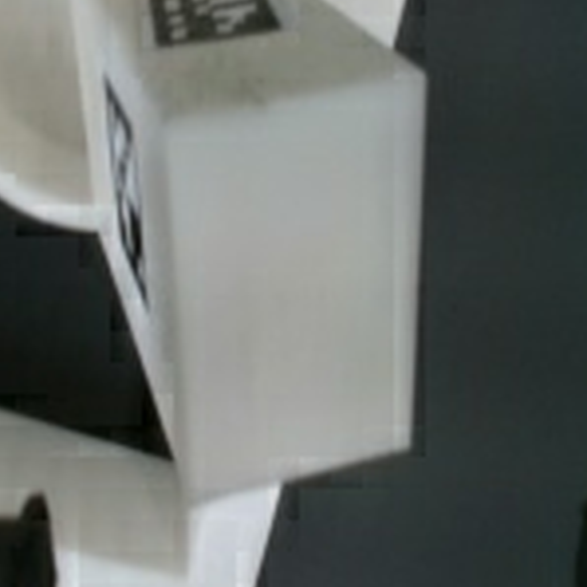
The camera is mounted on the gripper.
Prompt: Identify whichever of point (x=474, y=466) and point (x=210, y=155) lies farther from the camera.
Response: point (x=474, y=466)

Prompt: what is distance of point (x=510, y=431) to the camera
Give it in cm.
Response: approximately 23.1 cm

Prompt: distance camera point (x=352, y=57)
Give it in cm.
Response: approximately 8.8 cm

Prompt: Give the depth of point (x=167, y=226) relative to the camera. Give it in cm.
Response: approximately 8.2 cm

